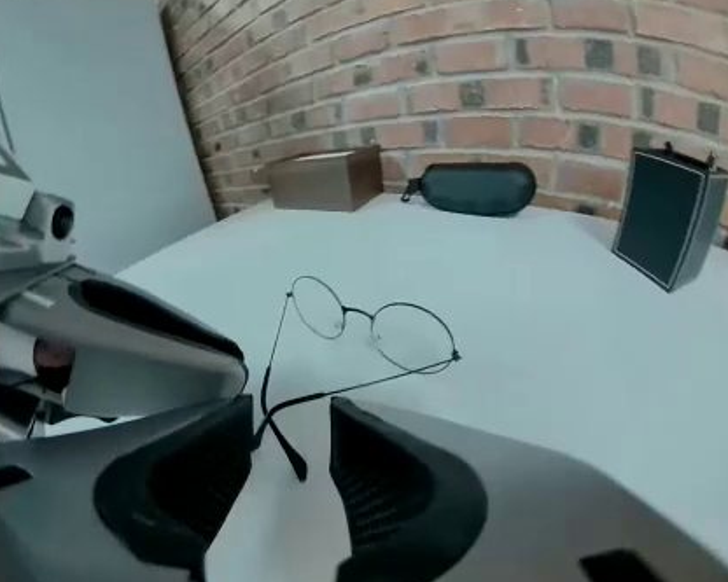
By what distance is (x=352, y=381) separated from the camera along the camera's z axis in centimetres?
18.3

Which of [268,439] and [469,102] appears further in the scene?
[469,102]

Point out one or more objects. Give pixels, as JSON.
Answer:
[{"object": "glasses", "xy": [377, 318]}]

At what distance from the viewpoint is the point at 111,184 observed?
442 millimetres

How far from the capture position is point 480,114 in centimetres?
37.0

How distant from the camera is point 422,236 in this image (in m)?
0.344

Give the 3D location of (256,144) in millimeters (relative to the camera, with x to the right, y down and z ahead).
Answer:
(-272, -397, 602)

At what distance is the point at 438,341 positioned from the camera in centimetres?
20.6

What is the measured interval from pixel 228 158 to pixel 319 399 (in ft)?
2.618

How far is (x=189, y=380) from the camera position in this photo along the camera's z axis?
0.281 feet

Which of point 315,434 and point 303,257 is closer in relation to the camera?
point 315,434

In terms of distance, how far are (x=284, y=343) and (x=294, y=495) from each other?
120 millimetres

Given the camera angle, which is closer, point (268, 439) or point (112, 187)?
point (268, 439)

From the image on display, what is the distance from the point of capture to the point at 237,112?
0.564 metres

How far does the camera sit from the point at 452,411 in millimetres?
160

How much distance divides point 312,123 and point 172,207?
1.594ft

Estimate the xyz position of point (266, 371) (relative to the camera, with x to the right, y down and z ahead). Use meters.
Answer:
(-0.073, 0.064, 0.193)

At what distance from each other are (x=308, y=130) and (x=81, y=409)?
612 millimetres
